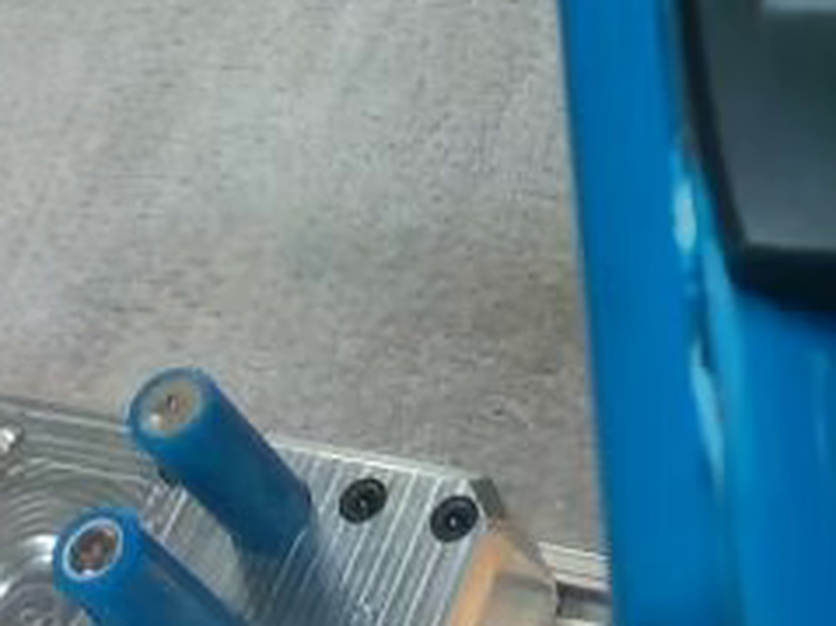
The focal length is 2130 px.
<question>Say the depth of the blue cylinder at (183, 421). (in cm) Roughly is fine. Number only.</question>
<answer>41</answer>
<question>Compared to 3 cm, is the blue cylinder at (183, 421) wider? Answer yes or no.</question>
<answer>No.</answer>
